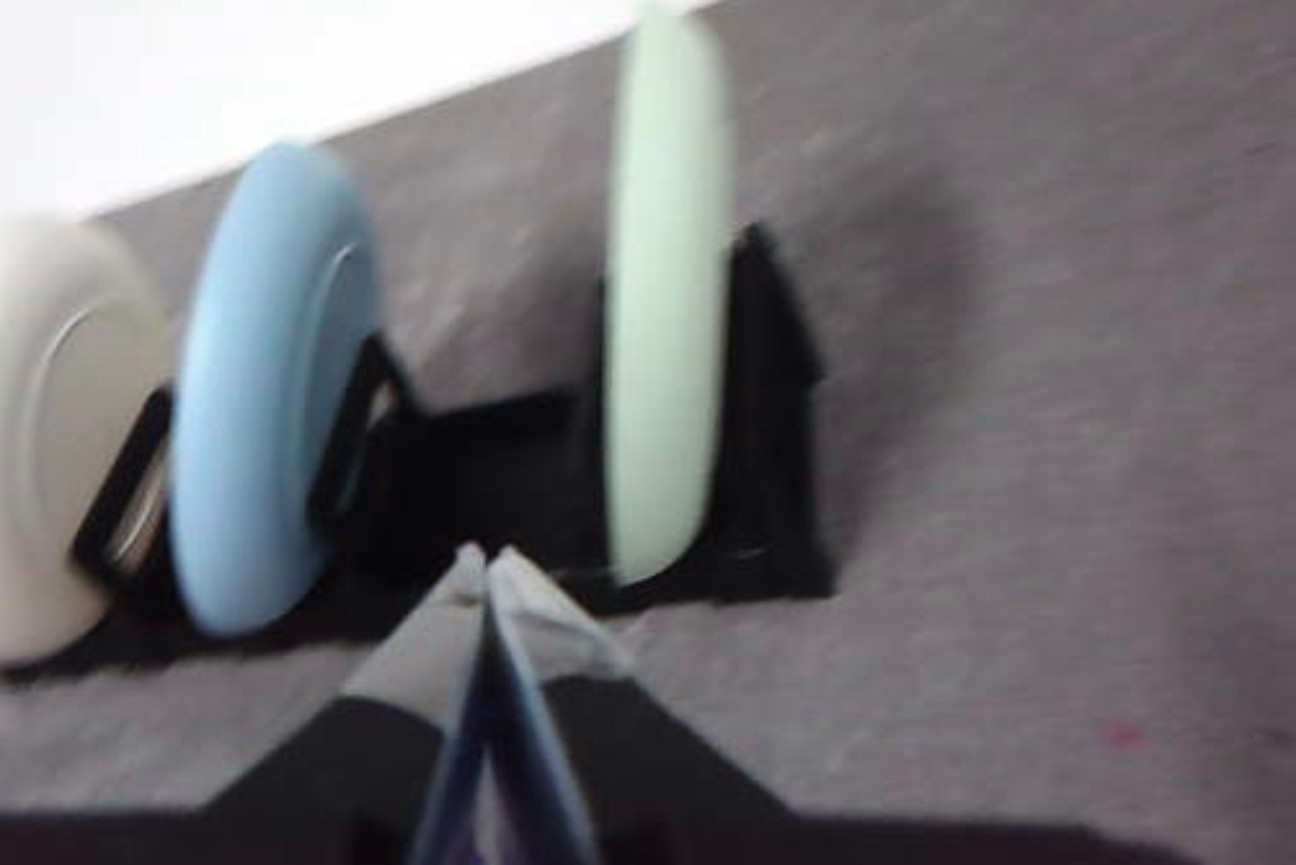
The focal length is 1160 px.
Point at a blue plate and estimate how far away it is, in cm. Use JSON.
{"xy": [282, 316], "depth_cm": 38.6}
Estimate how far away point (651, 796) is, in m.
0.08
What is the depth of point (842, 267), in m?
0.51
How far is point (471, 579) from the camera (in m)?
0.12
